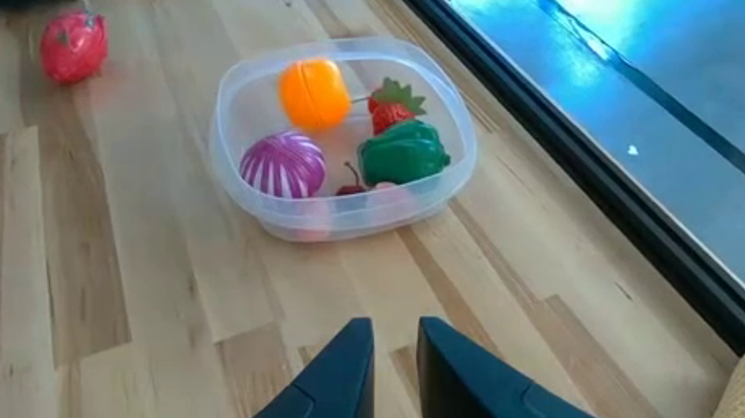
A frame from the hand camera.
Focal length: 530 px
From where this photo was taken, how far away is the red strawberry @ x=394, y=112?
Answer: 0.375 m
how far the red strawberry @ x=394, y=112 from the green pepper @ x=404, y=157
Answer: 0.050 m
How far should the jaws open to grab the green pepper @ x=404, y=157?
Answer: 0.056 m
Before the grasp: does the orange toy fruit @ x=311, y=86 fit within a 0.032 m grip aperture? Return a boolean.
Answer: false
